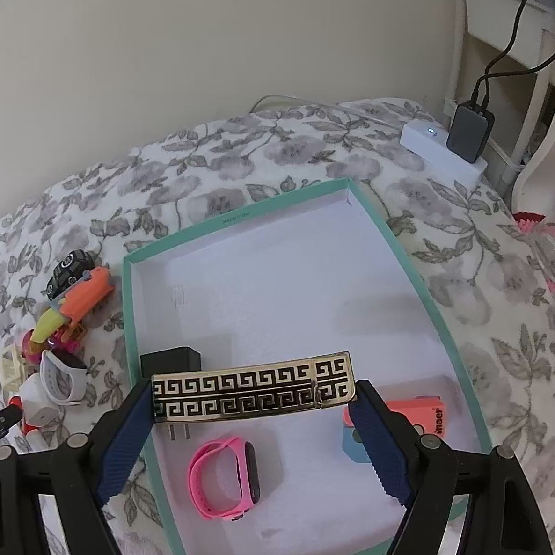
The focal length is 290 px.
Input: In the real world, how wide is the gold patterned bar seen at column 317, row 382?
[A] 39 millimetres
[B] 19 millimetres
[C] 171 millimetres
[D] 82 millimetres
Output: B
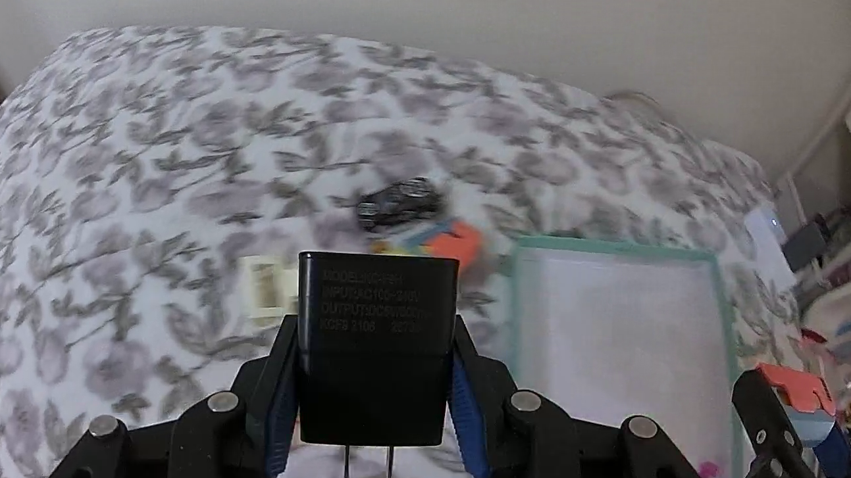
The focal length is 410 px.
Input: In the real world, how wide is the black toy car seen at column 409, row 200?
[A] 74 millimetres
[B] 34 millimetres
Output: B
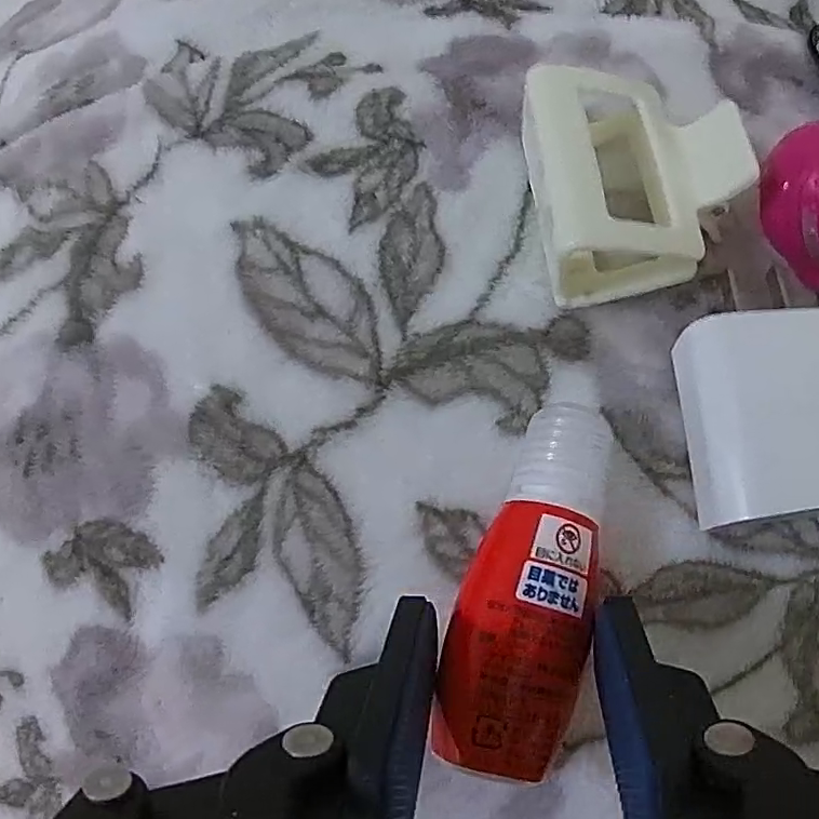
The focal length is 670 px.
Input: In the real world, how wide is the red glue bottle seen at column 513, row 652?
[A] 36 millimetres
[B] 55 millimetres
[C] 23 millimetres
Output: C
